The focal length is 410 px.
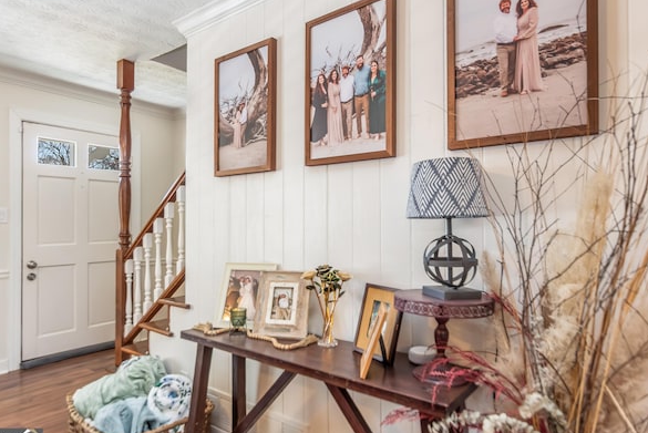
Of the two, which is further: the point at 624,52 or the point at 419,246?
the point at 419,246

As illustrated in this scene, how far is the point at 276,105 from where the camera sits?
6.50 ft

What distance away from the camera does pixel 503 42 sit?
133cm

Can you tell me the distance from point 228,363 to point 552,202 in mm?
1721

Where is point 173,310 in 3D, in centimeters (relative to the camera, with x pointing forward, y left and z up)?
(246, 91, -57)

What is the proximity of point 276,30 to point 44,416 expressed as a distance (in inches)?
103

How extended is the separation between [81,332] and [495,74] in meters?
3.89

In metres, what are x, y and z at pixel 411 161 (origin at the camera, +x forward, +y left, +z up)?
(1.55, -0.33, 0.21)

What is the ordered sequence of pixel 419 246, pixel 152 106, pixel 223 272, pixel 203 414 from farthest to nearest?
pixel 152 106
pixel 223 272
pixel 203 414
pixel 419 246

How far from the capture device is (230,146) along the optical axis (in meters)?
2.16

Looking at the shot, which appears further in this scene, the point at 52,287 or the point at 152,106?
the point at 152,106

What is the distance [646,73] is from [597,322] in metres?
0.71

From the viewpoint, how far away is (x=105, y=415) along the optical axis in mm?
1955

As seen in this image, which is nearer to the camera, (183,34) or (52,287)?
(183,34)

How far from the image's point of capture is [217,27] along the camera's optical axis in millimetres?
2279

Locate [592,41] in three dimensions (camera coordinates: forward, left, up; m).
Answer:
(1.17, -0.78, 0.51)

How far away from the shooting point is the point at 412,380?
1.25 metres

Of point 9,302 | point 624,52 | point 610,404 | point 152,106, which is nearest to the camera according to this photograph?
point 610,404

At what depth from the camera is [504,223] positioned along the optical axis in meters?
1.34

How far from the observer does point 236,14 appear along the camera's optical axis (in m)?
2.18

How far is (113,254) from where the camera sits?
3.89m

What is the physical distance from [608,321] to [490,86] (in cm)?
83

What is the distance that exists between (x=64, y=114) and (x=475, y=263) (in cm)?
373
